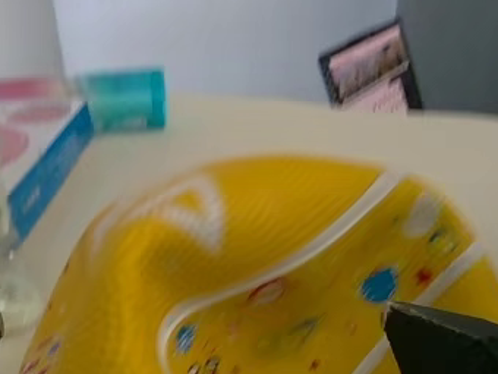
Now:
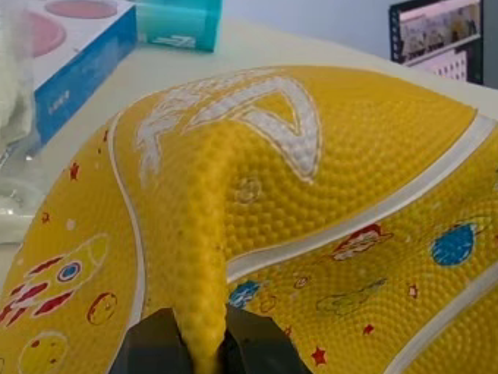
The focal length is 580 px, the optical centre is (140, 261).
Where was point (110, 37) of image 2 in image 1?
[68, 134]
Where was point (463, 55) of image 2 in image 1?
[398, 82]
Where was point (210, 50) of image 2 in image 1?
[161, 125]
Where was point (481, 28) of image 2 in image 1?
[408, 58]
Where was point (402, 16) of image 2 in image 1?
[331, 64]
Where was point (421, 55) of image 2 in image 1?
[357, 91]
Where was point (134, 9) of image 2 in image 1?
[86, 106]
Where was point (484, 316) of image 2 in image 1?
hidden
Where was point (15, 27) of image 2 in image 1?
out of view
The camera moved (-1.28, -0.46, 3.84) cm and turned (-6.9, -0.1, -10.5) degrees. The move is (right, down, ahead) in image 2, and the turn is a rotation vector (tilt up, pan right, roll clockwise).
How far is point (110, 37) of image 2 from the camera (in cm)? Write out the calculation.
Match in image 1: (68, 134)
Lens distortion: small
Without the rotation = (68, 134) rotated by (6.9, 0.1, 10.5) degrees = (98, 47)
Disparity in x = 98 - 110 = -12 px
Pixels from centre = 98 - 140 = -42 px
Depth = (focal length × move right - pixels from centre × move ahead) / disparity = (580 × (-1.28) - (-42) × 3.84) / (-12) = (-742.4 - (-161.28)) / (-12) = -581.12 / (-12) = 48.4 cm
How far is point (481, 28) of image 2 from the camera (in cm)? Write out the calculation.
Match in image 1: (408, 58)
Lens distortion: too large to triangulate
Depth by eye ≈ 98.0 cm
